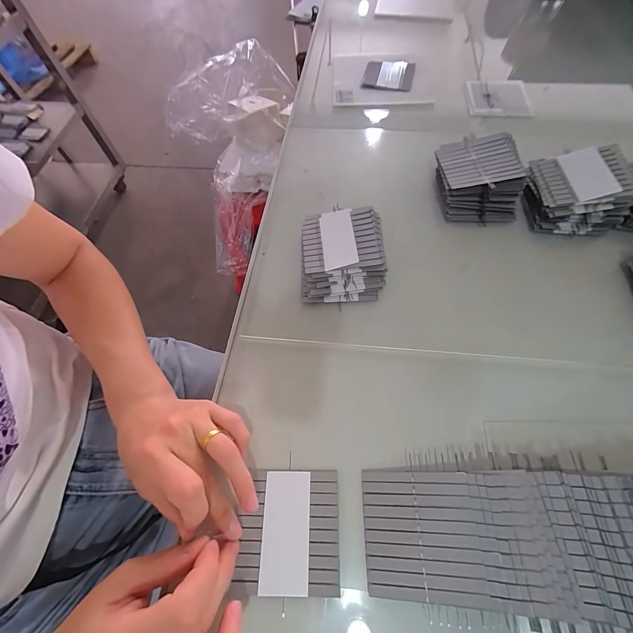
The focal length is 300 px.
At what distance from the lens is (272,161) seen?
0.77 m

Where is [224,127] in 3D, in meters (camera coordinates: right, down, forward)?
(-0.228, -0.471, 0.752)

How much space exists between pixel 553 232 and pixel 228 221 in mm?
634

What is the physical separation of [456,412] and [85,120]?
5.693 feet

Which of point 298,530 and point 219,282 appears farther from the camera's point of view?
point 219,282

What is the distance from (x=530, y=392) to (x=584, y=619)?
0.15 metres

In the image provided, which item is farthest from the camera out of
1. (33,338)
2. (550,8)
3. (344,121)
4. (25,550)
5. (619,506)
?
(550,8)

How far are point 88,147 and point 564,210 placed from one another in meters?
1.80

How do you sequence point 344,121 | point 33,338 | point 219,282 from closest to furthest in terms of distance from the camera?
point 33,338, point 344,121, point 219,282

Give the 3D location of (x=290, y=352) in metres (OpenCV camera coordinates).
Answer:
(-0.026, 0.036, 0.300)

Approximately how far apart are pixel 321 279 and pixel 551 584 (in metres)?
0.28

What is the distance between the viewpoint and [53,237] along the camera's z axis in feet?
0.95

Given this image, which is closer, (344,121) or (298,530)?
(298,530)

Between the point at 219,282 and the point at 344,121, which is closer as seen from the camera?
the point at 344,121

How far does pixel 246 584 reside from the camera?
0.21m

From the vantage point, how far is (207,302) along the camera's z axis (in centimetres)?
127.5

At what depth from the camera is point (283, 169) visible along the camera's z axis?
412mm

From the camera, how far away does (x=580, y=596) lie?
0.18 m

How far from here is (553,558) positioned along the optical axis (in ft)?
0.64

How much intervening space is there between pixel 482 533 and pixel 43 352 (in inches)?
16.54

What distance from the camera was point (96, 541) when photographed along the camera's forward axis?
0.31 m

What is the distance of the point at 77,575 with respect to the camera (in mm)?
289

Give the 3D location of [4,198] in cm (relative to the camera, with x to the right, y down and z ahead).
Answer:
(-20.9, -7.9, 20.2)
